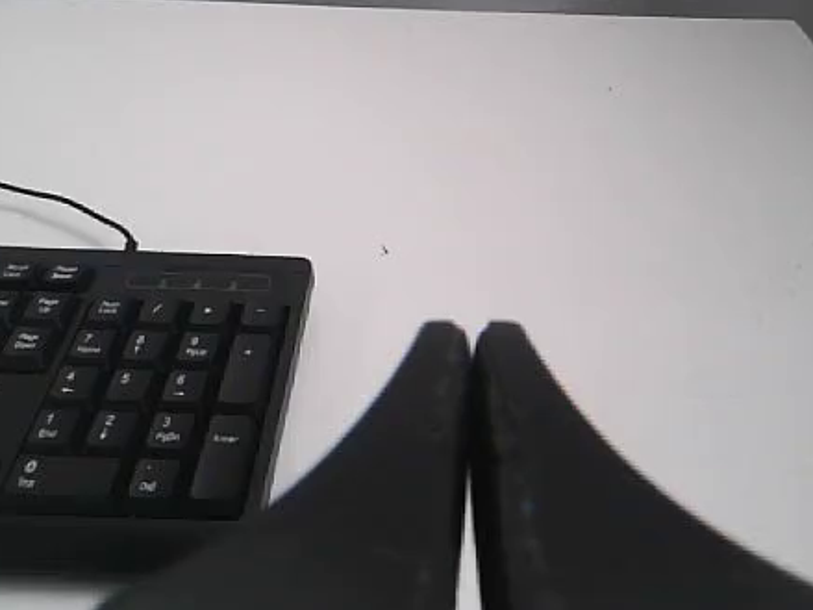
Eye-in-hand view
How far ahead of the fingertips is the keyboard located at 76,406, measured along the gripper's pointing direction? 168 mm
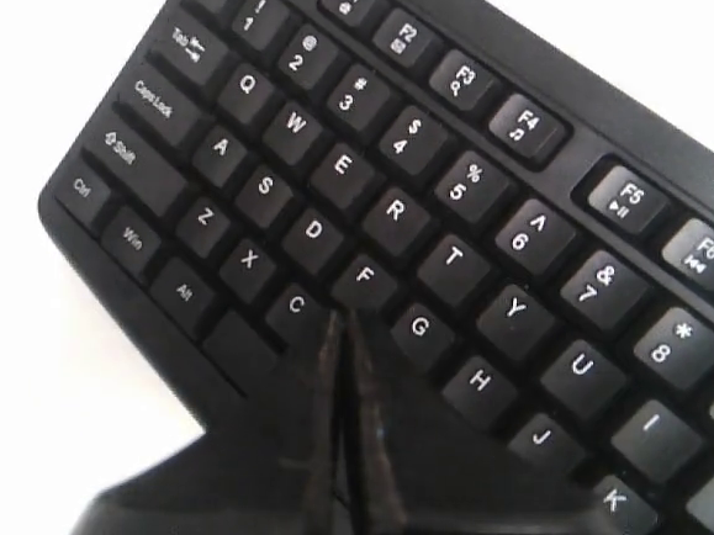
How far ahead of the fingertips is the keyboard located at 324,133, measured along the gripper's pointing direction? 63 mm
